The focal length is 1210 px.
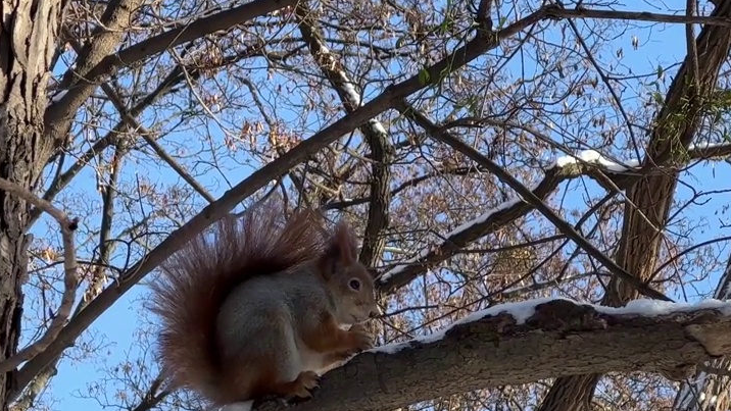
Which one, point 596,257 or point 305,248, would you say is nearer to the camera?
point 596,257

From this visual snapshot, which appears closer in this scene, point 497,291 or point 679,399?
point 497,291

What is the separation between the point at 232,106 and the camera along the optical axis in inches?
184

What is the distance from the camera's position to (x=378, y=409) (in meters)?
2.34

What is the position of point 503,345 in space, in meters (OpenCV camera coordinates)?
(0.25, 0.26, 2.22)

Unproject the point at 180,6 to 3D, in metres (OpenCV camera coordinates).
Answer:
(-0.65, -0.69, 4.23)

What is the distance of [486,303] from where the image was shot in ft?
14.6

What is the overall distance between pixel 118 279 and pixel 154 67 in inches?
80.1

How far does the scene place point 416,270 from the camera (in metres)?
4.52

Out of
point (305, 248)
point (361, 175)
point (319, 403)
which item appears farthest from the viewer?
point (361, 175)

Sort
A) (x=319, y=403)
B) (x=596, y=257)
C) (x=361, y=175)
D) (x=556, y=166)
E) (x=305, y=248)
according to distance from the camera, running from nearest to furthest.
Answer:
(x=319, y=403)
(x=596, y=257)
(x=305, y=248)
(x=556, y=166)
(x=361, y=175)

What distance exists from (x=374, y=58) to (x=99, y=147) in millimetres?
1142

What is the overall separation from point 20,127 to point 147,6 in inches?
60.9

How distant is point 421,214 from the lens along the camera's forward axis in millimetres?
5459

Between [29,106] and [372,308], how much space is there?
1.70 m

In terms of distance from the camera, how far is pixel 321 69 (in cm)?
487

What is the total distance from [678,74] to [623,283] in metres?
0.69

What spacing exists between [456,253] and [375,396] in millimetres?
1842

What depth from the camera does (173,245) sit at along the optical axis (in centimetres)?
248

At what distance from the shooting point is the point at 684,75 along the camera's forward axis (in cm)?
381

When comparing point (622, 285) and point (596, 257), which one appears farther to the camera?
point (622, 285)

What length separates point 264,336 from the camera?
9.75ft

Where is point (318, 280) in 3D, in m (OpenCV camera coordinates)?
(-0.14, 0.23, 3.60)
